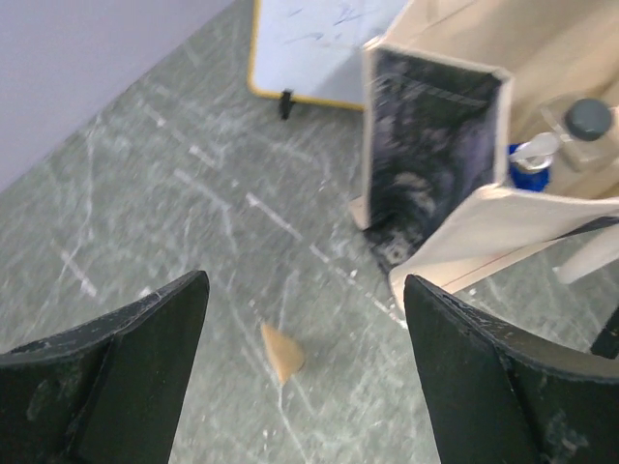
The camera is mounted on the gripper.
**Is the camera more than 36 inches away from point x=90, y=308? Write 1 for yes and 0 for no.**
0

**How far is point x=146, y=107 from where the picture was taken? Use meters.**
0.57

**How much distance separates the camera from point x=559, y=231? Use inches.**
9

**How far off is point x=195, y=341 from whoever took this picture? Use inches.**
6

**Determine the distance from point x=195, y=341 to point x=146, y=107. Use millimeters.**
523

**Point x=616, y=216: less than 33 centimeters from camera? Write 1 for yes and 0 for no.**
1

